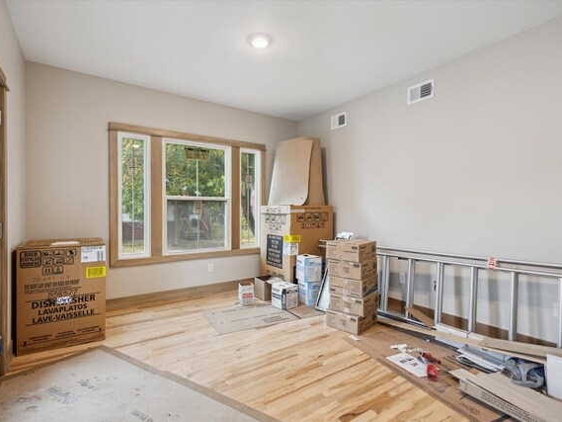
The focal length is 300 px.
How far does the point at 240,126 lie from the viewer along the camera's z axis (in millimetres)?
4463

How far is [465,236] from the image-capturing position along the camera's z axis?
9.68 feet

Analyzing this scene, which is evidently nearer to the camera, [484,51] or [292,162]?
[484,51]

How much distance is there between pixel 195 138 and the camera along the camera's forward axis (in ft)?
13.2

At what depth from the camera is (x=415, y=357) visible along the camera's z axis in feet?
8.01

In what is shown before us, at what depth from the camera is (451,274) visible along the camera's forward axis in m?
3.06

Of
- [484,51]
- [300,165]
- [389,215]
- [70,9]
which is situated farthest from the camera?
[300,165]

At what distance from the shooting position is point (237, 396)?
1.89 m

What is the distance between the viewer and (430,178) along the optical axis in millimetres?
3246

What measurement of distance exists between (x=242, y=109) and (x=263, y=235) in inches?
76.2

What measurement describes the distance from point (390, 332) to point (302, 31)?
2.88 m

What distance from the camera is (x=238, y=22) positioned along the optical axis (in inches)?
94.1

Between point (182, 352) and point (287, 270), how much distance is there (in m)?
1.78

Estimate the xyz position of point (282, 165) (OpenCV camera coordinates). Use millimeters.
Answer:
(24, -696, 4546)

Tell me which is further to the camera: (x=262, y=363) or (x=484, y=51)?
(x=484, y=51)

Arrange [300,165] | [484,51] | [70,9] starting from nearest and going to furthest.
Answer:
[70,9] < [484,51] < [300,165]

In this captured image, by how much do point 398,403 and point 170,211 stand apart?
10.6 ft

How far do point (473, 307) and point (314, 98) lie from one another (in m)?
3.04

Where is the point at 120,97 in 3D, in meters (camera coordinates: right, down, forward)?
(-1.92, -1.36, 3.49)

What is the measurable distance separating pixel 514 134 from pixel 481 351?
184 cm

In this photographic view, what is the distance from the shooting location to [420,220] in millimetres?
3324

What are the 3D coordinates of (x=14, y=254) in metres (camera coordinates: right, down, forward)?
(-2.24, 0.37, 2.42)

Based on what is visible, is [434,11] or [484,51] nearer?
[434,11]
